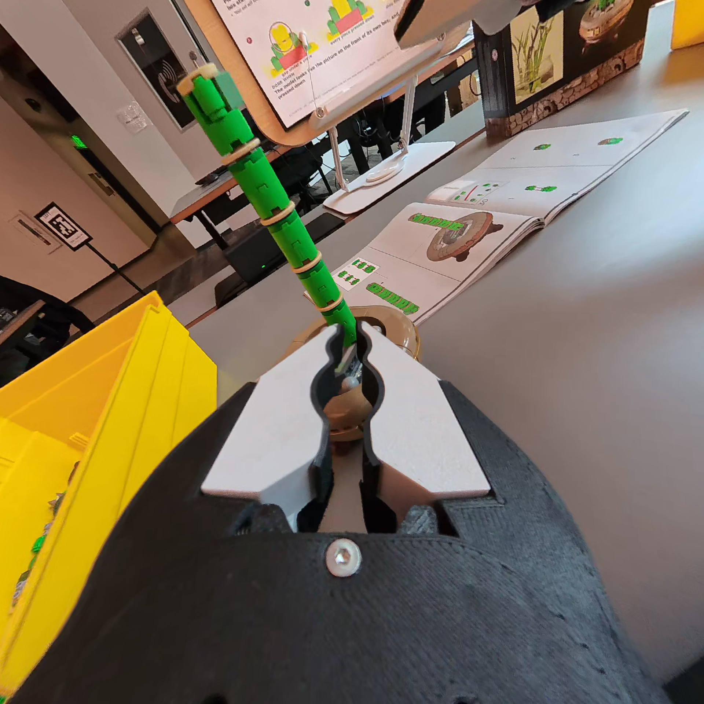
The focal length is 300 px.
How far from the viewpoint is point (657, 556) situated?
0.11 metres

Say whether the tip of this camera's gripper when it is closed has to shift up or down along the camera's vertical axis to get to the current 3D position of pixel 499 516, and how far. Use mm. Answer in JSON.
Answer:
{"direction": "down", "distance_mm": 48}

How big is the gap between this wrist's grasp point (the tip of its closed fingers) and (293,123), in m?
0.39

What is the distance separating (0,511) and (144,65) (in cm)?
452.0

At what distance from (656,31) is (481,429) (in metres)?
0.76

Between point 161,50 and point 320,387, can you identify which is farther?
point 161,50

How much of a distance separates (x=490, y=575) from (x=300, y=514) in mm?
155

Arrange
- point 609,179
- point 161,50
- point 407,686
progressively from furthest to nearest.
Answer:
point 161,50
point 609,179
point 407,686

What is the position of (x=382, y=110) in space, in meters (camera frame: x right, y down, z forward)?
(0.157, -1.254, 1.531)

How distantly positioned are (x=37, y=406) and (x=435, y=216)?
0.47m

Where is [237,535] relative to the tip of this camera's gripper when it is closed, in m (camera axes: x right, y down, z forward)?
(-0.022, 0.050, -0.095)

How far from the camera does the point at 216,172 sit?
5.773 ft

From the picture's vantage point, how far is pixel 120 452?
0.513ft

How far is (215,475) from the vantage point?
0.07m

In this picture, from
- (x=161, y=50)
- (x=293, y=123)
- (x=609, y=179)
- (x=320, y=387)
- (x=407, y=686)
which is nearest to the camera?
(x=407, y=686)

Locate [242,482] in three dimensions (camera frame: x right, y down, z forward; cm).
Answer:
(-2.4, 2.9, 6.6)

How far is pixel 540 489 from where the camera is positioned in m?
0.06

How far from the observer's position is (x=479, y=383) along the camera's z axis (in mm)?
190

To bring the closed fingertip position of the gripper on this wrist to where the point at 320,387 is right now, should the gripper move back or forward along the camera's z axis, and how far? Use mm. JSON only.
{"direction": "back", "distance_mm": 56}

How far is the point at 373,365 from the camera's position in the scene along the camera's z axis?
4.05 inches

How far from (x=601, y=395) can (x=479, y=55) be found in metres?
0.50

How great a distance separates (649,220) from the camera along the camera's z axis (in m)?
0.22

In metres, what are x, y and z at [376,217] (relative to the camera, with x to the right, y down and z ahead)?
(0.036, -0.200, 0.440)

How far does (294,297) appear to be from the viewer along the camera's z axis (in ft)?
1.26

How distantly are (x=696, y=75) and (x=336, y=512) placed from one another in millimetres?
571

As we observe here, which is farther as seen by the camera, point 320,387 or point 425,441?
point 320,387

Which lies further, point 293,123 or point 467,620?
point 293,123
